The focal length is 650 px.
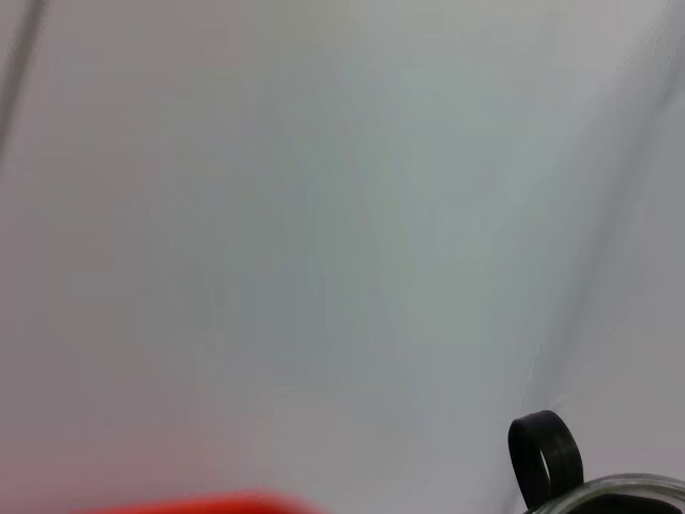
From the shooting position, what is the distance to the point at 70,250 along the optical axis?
308 mm

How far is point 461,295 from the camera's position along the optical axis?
61.9 centimetres

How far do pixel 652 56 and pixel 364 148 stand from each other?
49.5 cm

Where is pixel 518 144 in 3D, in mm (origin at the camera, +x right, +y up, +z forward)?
(167, 108, 600)

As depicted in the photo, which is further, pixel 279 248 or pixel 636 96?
pixel 636 96

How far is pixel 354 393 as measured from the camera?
53.9 cm

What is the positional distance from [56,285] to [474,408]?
529 millimetres

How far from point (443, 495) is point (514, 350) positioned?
182 millimetres

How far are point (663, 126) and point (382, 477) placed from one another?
551mm

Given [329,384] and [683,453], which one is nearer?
[329,384]

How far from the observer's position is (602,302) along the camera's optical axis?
34.30 inches

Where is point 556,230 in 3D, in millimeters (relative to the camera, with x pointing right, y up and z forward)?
(247, 35, 735)

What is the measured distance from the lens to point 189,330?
37.9 cm

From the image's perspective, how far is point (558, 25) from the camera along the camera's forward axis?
1.897 ft

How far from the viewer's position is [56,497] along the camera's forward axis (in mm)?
347

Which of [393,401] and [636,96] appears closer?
[393,401]

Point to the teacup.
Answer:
[541,422]

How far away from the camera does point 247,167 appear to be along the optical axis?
371mm
